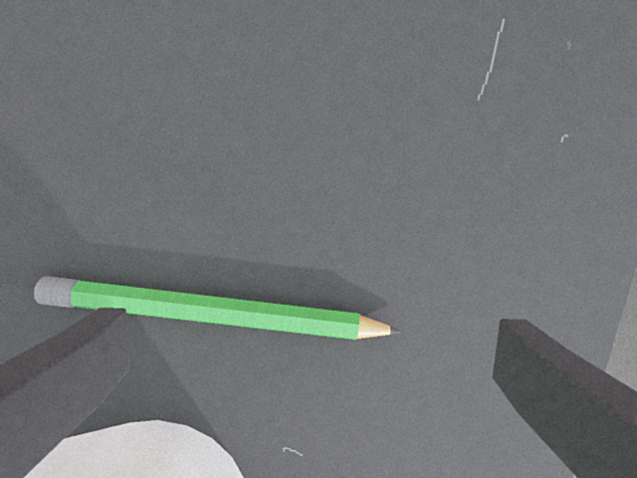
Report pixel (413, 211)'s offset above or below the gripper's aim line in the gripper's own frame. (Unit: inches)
up by 1.0 inches

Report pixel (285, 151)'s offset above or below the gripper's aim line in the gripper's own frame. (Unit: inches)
up by 1.9 inches

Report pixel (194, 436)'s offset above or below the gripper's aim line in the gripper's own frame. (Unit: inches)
down by 2.8 inches

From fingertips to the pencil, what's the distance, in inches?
2.6 inches

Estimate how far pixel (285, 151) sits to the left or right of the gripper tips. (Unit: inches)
left by 0.4 inches

